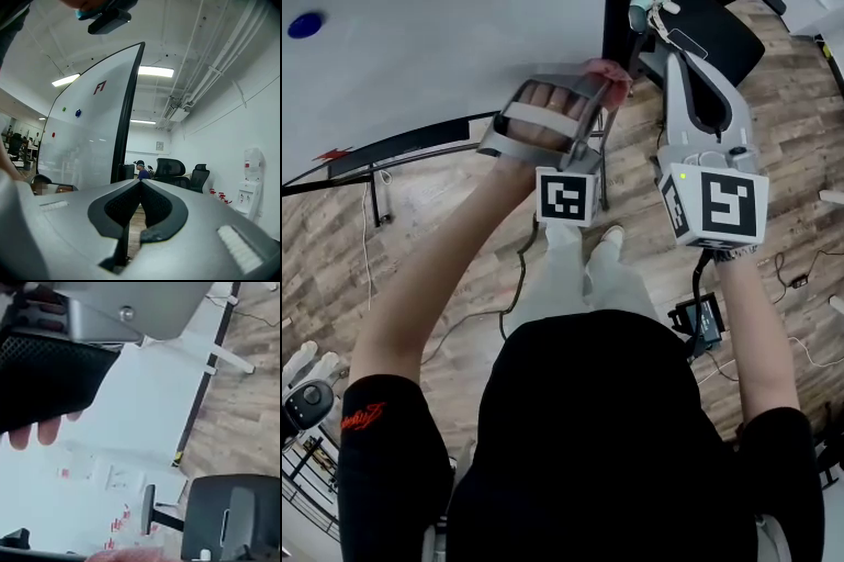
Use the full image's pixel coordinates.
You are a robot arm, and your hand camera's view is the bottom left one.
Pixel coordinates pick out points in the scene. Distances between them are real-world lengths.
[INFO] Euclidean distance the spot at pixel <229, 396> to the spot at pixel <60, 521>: 1.96 m.
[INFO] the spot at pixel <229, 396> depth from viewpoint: 1.68 m.
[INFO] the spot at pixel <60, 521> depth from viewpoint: 1.81 m.
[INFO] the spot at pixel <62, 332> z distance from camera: 0.11 m.
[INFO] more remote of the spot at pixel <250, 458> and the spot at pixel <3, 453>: The spot at pixel <3, 453>.
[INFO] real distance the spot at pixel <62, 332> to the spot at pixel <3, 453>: 1.95 m.
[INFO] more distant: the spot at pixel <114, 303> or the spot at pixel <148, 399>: The spot at pixel <148, 399>.
